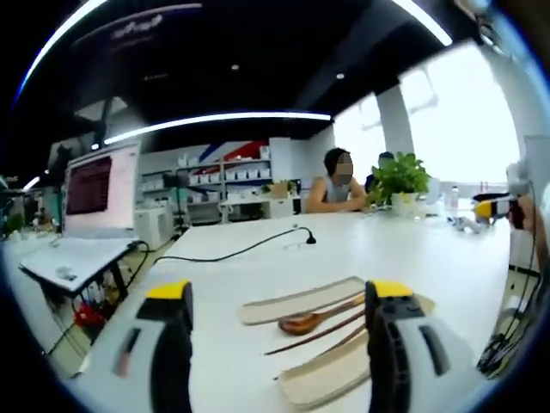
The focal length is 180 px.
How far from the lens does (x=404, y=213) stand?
2.609 ft

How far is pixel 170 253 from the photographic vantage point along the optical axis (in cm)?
56.0

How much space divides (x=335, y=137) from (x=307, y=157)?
4.707 ft

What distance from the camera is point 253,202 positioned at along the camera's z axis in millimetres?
3062

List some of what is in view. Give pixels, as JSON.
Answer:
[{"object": "white worktop", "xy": [447, 258]}]

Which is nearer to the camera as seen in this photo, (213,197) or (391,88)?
(391,88)

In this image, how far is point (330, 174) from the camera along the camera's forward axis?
1443 mm

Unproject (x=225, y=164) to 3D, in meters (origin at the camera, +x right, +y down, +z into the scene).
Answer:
(-1.572, -1.137, 4.951)

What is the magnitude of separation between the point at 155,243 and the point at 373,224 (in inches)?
131.53

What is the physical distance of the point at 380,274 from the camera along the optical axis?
1.094ft

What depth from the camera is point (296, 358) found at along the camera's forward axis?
160 mm

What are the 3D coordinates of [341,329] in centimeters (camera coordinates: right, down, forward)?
(8.8, 18.0, 20.1)

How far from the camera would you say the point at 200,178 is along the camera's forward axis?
15.643ft

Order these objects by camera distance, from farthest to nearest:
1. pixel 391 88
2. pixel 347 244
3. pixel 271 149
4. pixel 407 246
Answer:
pixel 271 149 → pixel 391 88 → pixel 347 244 → pixel 407 246

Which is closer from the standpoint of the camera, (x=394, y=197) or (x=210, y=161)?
(x=394, y=197)

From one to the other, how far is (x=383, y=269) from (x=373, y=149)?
334.2 cm

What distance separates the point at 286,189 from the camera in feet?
10.353

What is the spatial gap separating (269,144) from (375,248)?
17.092 ft
